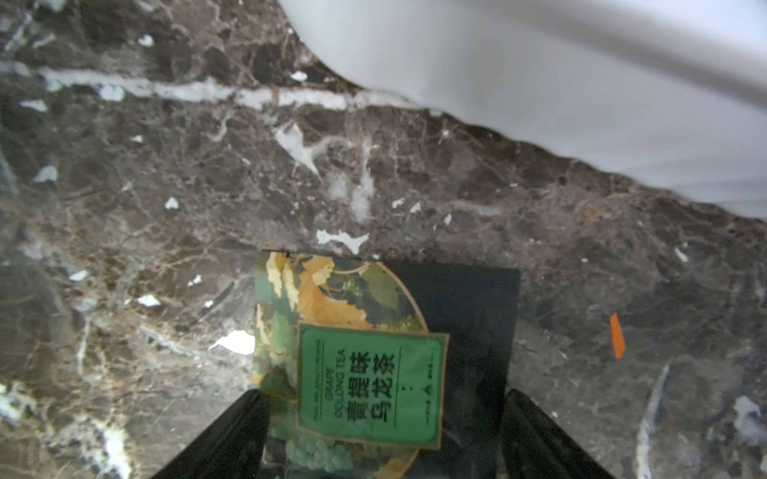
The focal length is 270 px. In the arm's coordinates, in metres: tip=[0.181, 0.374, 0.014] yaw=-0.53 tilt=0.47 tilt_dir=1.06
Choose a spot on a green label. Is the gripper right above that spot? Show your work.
Green label: at (371, 378)
Spot straight below the gripper: (380, 399)
Offset right in the picture ≈ -0.002 m
Offset up in the picture ≈ 0.010 m
Picture right, in the arm's axes = (cos(yaw), sin(yaw)) = (cos(-0.53), sin(-0.53)) = (0.863, -0.506)
Picture up, in the arm's axes = (-sin(yaw), cos(yaw)) = (0.506, 0.863)
Move = offset right × picture right + offset up × picture up = -0.002 × (0.863, -0.506) + 0.010 × (0.506, 0.863) = (0.003, 0.010) m
Goal = tip + move = (0.181, 0.374) + (0.003, 0.010) = (0.184, 0.384) m
Distance to move = √(0.003² + 0.010²) = 0.010 m
Lined up (within 0.02 m)? 0.010 < 0.02, so yes
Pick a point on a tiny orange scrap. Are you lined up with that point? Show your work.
Tiny orange scrap: at (619, 343)
Spot straight below the gripper: (380, 399)
Offset right in the picture ≈ 0.086 m
Offset up in the picture ≈ 0.019 m
Picture right, in the arm's axes = (cos(yaw), sin(yaw)) = (cos(-0.53), sin(-0.53)) = (0.863, -0.506)
Picture up, in the arm's axes = (-sin(yaw), cos(yaw)) = (0.506, 0.863)
Move = offset right × picture right + offset up × picture up = 0.086 × (0.863, -0.506) + 0.019 × (0.506, 0.863) = (0.084, -0.027) m
Goal = tip + move = (0.181, 0.374) + (0.084, -0.027) = (0.265, 0.347) m
Distance to move = √(0.084² + (-0.027)²) = 0.088 m
Lined up (within 0.02 m)? 0.088 ≥ 0.02, so no
